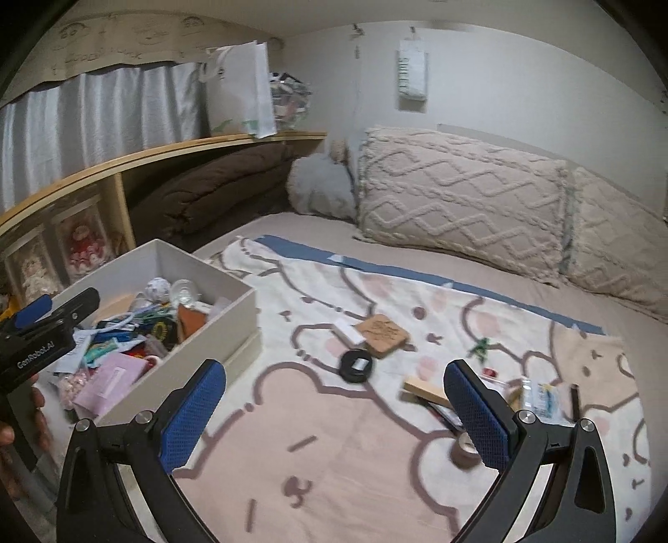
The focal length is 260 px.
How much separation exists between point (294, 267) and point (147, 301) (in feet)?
1.037

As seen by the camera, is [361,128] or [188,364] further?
[361,128]

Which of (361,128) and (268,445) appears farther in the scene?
(361,128)

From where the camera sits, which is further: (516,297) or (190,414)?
(516,297)

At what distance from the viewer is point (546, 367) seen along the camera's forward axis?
30.7 centimetres

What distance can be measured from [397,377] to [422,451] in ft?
0.371

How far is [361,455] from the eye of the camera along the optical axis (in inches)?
9.19

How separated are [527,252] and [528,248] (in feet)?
0.041

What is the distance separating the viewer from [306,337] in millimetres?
398

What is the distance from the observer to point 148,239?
1.668ft

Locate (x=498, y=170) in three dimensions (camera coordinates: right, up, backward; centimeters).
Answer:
(46.5, 33.6, -57.5)

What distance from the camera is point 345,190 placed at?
82.4 centimetres

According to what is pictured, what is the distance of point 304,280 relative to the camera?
0.520m

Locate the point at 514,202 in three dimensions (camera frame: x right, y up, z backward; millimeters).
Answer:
(504, 241, -575)

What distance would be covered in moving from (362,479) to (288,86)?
1.134 m

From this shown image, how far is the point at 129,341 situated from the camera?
0.848 ft

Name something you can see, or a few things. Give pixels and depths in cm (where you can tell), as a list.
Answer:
- patterned blanket (335, 460): 22.9 cm
- cork coaster (383, 335): 38.6 cm
- white eraser (349, 331): 39.1 cm
- black ring (355, 366)
- white box (234, 310): 28.1 cm
- tape roll (464, 452): 20.3 cm

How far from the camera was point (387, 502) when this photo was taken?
0.182 m
